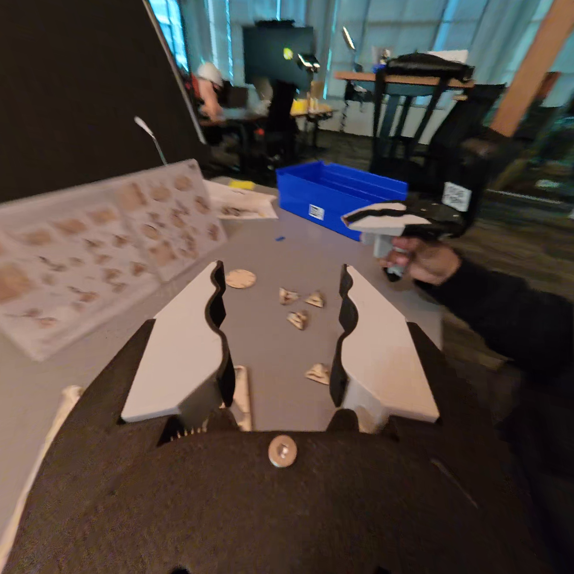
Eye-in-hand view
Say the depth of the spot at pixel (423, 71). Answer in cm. The camera is 126.1 cm from the spot at pixel (423, 71).
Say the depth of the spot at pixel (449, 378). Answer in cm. The camera is 6.9 cm from the spot at pixel (449, 378).
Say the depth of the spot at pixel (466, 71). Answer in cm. The camera is 118.1 cm from the spot at pixel (466, 71).
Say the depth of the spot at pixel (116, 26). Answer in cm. The camera is 36.1 cm from the spot at pixel (116, 26).
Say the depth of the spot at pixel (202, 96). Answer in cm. The camera is 240.1 cm from the spot at pixel (202, 96).
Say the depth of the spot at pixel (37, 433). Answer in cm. The camera is 23.5 cm from the spot at pixel (37, 433).
